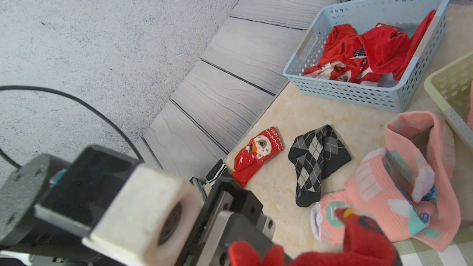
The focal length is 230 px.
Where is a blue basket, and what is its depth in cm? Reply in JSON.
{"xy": [401, 11], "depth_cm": 47.3}
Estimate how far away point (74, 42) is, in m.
0.462
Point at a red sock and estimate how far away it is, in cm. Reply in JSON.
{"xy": [265, 145], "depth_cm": 58.8}
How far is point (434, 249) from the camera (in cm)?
30.4
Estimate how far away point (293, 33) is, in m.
0.681
